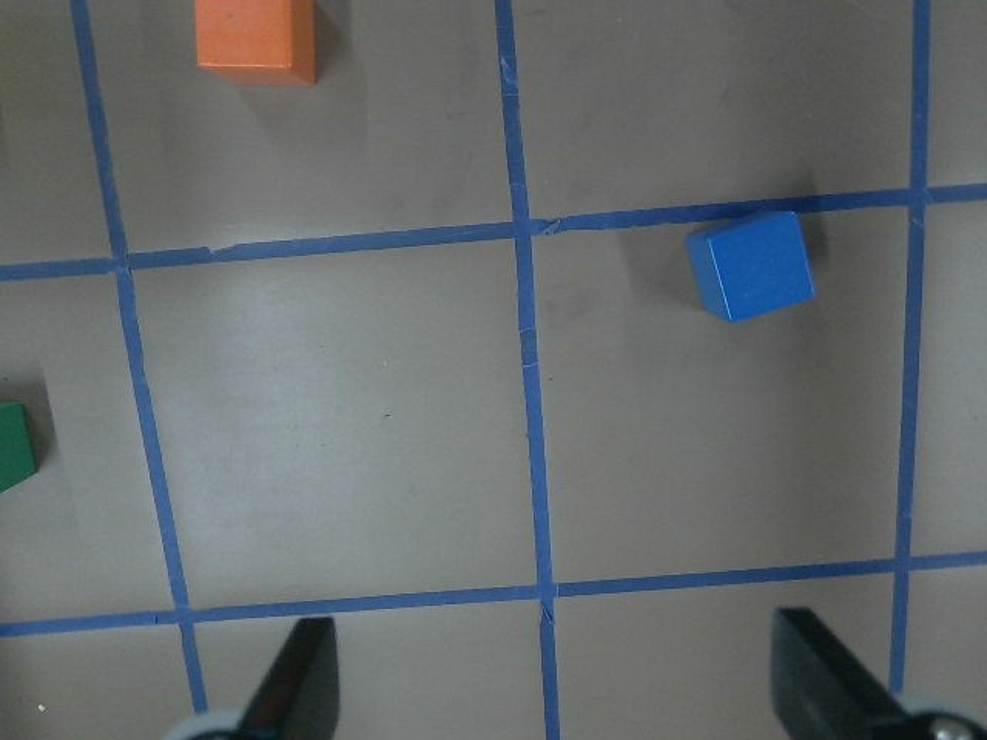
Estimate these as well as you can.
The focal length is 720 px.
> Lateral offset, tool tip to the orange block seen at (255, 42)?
The left/right displacement of the orange block seen at (255, 42) relative to the tool tip is 136 millimetres left.
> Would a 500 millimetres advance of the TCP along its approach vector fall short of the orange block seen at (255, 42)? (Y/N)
N.
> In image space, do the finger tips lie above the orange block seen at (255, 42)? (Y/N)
N.
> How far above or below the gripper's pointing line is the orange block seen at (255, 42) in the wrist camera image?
In the end effector frame, the vertical misalignment between the approach axis and the orange block seen at (255, 42) is 203 millimetres up.
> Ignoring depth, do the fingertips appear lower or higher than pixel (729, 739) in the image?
In the image, the fingertips appear higher than pixel (729, 739).
